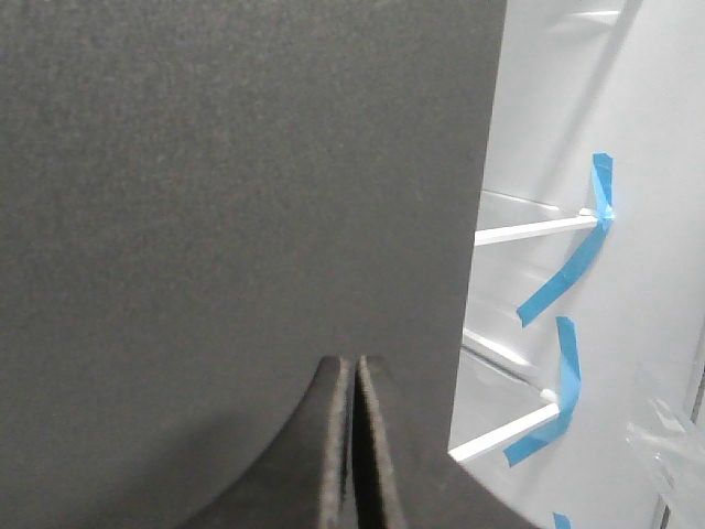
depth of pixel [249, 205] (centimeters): 19.6
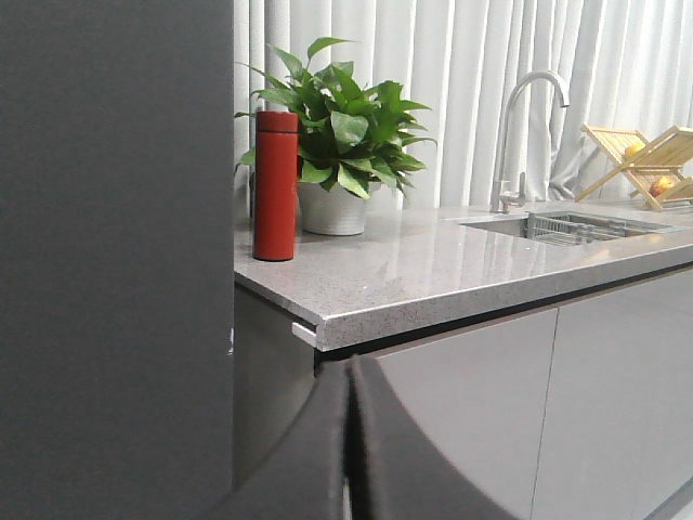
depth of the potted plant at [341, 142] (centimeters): 108.1
